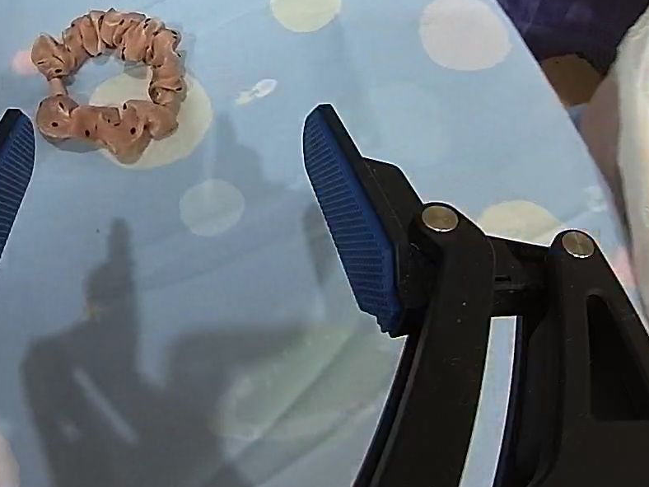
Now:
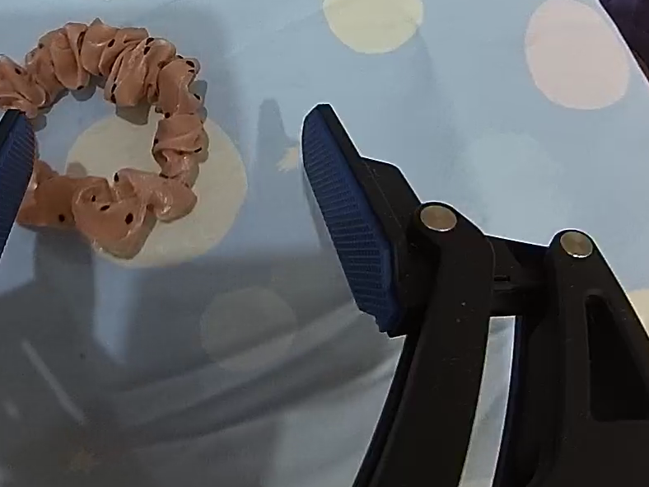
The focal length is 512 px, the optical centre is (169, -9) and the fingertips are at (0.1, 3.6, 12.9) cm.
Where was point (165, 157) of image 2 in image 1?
[157, 92]
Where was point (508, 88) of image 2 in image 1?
[404, 55]
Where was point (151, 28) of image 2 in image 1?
[148, 13]
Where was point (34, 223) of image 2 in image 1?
[68, 136]
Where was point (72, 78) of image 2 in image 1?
[94, 46]
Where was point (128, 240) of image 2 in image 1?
[132, 144]
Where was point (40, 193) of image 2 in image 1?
[73, 116]
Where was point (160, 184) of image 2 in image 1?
[153, 110]
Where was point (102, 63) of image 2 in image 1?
[115, 36]
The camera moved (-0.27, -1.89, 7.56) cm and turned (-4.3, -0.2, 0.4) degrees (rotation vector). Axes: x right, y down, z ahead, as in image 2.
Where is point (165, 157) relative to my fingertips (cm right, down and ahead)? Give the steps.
In image 1: (157, 92)
Lens distortion: small
Corrected for the turn = (157, 92) rotated by (4.3, 0.2, -0.4) degrees = (159, 53)
Shift in y = 53 - 157 = -104 px
Pixels from centre = 53 - (-9) = 62 px
Depth = (focal length × move down - pixels from centre × move ahead) / shift = (512 × (-1.89) - 62 × 7.56) / (-104) = (-967.68 - 468.72) / (-104) = -1436.4 / (-104) = 13.8 cm
Right of the camera = (x - centre x) × depth / focal length = (165 - 169) × 13.8 / 512 = -0.1 cm
Down from the camera = (y - centre y) × depth / focal length = (157 - (-9)) × 13.8 / 512 = 4.5 cm
From the fingertips = (right, down, depth) - fingertips = (-0.1, 4.5, 13.8) - (0.1, 3.6, 12.9) = (-0.2, 0.9, 0.9) cm
Between the fingers? maybe
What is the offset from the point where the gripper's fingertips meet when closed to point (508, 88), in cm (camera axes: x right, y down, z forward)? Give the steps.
In image 1: (404, 55)
Lens distortion: too large to triangulate
Depth by eye ≈ 13.4 cm
Right of the camera ≈ 10.8 cm
Down from the camera ≈ 3.1 cm
From the fingertips = (right, down, depth) - fingertips = (10.8, 3.1, 13.4) - (0.1, 3.6, 12.9) = (10.7, -0.5, 0.5) cm
Between the fingers? no
